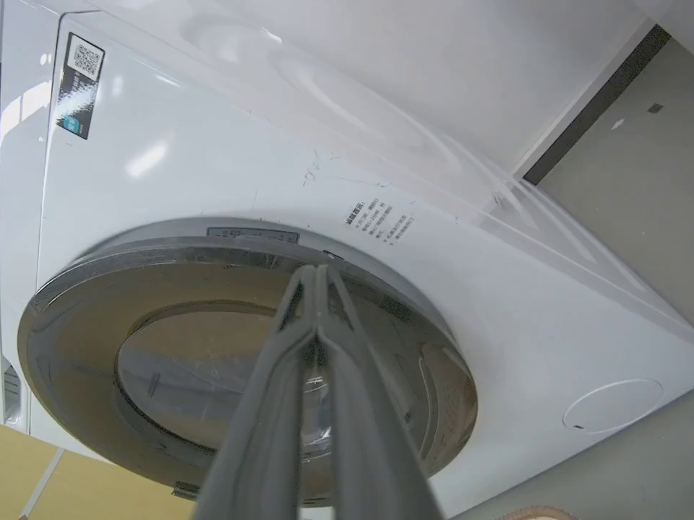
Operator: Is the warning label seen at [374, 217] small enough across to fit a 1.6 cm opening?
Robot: No.
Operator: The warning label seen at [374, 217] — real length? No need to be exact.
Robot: About 5 cm.
